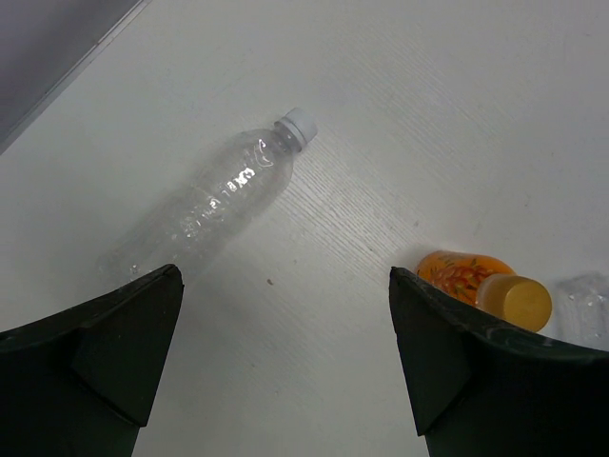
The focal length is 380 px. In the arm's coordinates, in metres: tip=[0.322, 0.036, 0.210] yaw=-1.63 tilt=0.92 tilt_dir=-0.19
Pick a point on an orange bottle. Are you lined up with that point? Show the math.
Orange bottle: pixel (481, 281)
Going straight down, the gripper lands at: (258, 255)
Offset right in the picture ≈ 0.162 m
Offset up in the picture ≈ -0.016 m
Picture right, in the arm's axes = (cos(yaw), sin(yaw)) = (cos(-1.63), sin(-1.63)) = (-0.059, -0.998)
Picture up, in the arm's axes = (-sin(yaw), cos(yaw)) = (0.998, -0.059)
Move = offset right · picture right + offset up · picture up = 0.162 · (-0.059, -0.998) + (-0.016) · (0.998, -0.059) = (-0.026, -0.161) m
Goal = tip + move = (0.322, 0.036) + (-0.026, -0.161) = (0.296, -0.125) m
Length of the move = √((-0.026)² + (-0.161)²) = 0.163 m
Lined up (within 0.02 m)? 0.163 ≥ 0.02, so no
